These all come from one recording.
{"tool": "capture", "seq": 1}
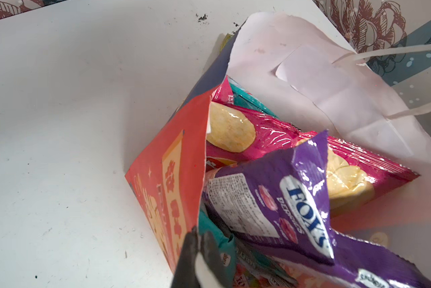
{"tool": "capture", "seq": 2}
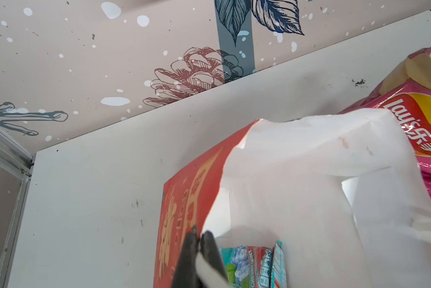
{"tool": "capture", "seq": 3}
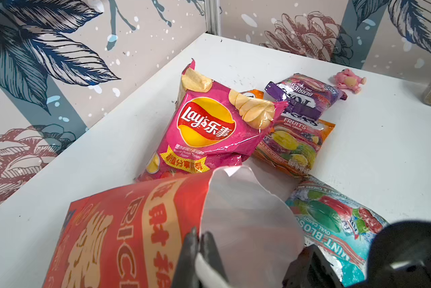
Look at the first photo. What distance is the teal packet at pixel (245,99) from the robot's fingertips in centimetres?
15.1 cm.
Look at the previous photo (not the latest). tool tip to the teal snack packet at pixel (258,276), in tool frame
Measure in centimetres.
Right by 7.2 cm, then down by 18.9 cm, then forward by 9.3 cm.
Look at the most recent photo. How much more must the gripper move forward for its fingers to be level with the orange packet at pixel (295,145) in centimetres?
29.6 cm.
